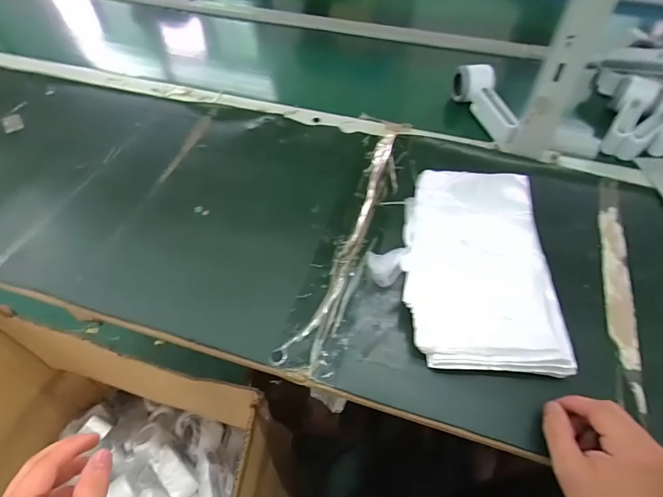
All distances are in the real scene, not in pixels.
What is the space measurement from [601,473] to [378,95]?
1977 mm

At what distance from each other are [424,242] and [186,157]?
38.1 centimetres

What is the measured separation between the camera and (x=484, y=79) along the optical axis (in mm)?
666

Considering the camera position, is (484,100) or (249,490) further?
(484,100)

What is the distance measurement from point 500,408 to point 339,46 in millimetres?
2011

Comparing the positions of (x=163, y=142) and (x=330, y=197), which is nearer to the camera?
(x=330, y=197)

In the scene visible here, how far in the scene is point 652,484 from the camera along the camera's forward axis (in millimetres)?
329

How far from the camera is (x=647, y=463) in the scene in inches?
13.01

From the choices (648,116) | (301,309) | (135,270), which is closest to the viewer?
(301,309)

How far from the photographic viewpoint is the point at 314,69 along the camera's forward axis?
218.6 cm

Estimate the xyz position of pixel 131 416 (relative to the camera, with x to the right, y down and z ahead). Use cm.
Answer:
(-38.5, 32.3, 79.3)

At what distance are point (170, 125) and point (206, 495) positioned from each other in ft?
1.937

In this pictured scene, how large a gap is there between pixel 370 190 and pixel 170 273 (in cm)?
29.2

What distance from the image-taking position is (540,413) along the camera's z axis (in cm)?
39.2

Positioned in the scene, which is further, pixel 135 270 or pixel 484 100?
pixel 484 100

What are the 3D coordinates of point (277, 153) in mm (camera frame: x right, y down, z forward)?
(-83, -144, 629)

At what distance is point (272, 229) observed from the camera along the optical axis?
571mm

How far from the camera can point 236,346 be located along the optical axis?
548mm

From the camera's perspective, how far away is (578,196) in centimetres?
55.1

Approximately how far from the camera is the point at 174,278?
1.800 feet

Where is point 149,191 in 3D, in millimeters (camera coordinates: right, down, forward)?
(-257, -80, 581)

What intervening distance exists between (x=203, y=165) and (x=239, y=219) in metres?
0.109

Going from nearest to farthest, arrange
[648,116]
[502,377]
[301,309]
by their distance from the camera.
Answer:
[502,377] < [301,309] < [648,116]
